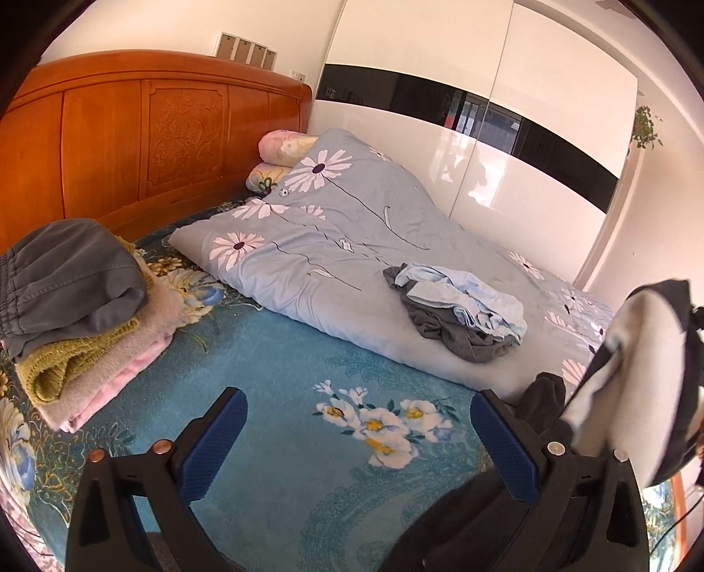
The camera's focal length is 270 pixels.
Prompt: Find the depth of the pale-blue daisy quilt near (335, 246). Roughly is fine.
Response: 737 millimetres

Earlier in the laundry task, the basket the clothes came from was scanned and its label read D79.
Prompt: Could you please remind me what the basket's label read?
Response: D79

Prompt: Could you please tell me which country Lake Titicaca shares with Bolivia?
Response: Peru

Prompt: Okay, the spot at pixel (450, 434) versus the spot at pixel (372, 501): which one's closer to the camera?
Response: The spot at pixel (372, 501)

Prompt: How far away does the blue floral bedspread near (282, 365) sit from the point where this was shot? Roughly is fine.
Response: 443 millimetres

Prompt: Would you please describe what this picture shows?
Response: A gripper's two jaws are seen over a bed with a teal floral cover, a grey daisy quilt, and several folded or bunched clothes, with a wooden headboard and a white wardrobe behind.

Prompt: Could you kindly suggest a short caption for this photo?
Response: Clothes on a flowery bed, waiting to be tidied.

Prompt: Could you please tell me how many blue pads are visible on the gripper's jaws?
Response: Two blue pads

